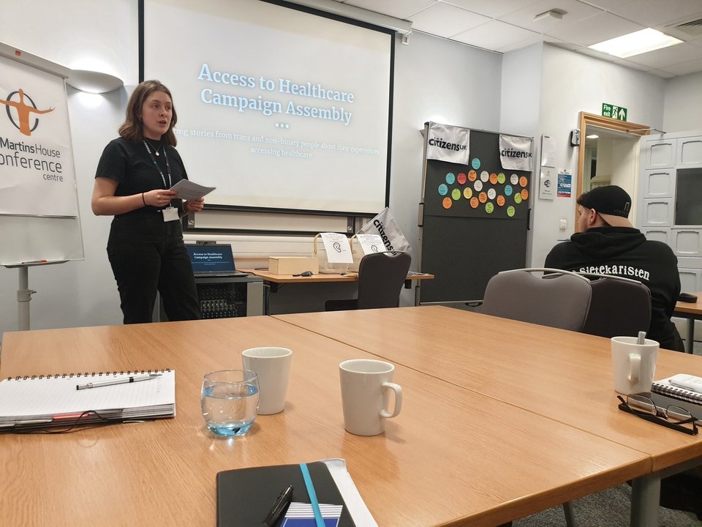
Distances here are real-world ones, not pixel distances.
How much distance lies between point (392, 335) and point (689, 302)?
1.87m

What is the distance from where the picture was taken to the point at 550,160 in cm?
500

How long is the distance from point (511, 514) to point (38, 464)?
56 cm

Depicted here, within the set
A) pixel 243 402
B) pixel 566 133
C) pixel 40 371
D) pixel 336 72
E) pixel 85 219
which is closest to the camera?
pixel 243 402

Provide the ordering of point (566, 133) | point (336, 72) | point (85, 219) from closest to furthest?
point (85, 219), point (336, 72), point (566, 133)

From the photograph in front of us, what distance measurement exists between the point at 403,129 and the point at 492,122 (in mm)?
1169

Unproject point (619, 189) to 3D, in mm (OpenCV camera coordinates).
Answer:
(1182, -324, 2260)

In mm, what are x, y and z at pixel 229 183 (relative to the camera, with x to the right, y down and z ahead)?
(-887, -587, 3758)

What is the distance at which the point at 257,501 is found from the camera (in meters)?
0.53

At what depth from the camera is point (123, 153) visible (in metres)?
2.42

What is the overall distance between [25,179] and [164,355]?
2.01 m

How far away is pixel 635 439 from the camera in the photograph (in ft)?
2.48

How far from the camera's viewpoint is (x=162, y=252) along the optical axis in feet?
8.08

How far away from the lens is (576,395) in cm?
95

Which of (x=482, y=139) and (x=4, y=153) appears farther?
(x=482, y=139)

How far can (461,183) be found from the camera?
4562mm

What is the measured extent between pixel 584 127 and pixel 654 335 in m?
3.78

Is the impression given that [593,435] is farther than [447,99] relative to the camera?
No

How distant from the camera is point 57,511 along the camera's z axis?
0.52m

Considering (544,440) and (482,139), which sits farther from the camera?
(482,139)

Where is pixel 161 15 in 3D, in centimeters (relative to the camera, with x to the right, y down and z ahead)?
(-126, -166, 343)

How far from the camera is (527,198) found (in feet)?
16.1

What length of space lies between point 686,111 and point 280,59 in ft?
15.7
